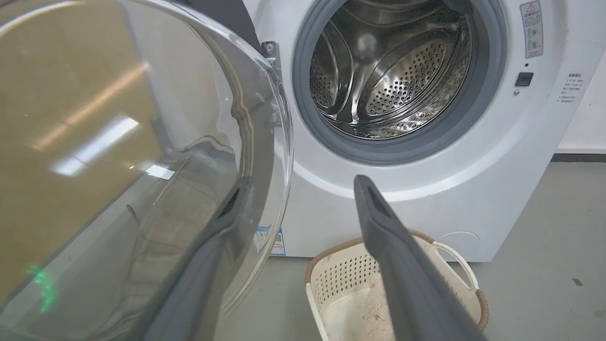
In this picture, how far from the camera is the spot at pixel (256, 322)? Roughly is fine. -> I'd estimate 58 cm.
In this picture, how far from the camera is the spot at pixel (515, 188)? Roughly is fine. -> I'd estimate 49 cm.
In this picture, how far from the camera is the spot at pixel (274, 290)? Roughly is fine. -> I'd estimate 64 cm.
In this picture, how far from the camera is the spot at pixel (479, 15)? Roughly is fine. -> I'd estimate 34 cm.
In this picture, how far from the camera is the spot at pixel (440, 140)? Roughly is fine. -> I'd estimate 47 cm.
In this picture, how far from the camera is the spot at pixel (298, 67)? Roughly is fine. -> I'd estimate 42 cm.
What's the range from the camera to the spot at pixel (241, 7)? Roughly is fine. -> 30 cm or so.
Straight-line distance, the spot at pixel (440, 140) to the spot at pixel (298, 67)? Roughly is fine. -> Looks like 30 cm.
